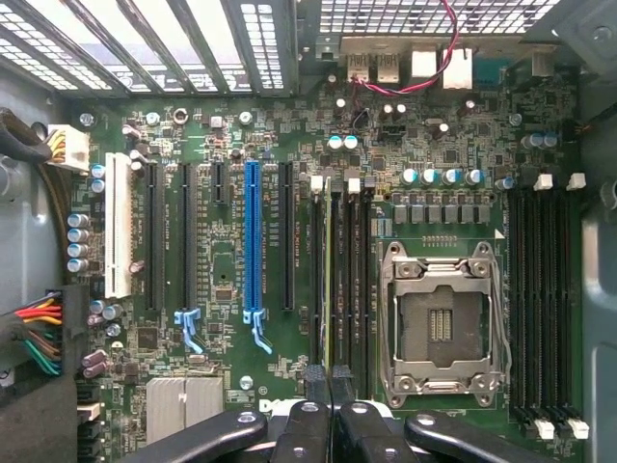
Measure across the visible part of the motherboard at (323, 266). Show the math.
True size: about 31.5 cm
Edge pixels: (73, 267), (578, 265)
Size in pixels = sqrt((578 - 73)^2 + (267 - 265)^2) = 505 px
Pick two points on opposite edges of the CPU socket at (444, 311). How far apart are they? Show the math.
True size: about 8.3 cm
Edge pixels: (444, 259), (445, 394)
Size in pixels = sqrt((445 - 444)^2 + (394 - 259)^2) = 135 px
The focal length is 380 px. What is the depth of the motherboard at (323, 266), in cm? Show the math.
Depth = focal length * true size / size in pixels = 380 * 31.5 / 505 = 23.7 cm
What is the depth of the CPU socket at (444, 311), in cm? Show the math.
Depth = focal length * true size / size in pixels = 380 * 8.3 / 135 = 23.4 cm
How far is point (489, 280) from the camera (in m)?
0.232
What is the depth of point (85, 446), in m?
0.227
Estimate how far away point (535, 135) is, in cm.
23.2
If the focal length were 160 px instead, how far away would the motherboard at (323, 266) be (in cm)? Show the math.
Depth = focal length * true size / size in pixels = 160 * 31.5 / 505 = 10.0 cm
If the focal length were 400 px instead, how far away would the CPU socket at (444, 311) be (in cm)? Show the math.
Depth = focal length * true size / size in pixels = 400 * 8.3 / 135 = 24.6 cm
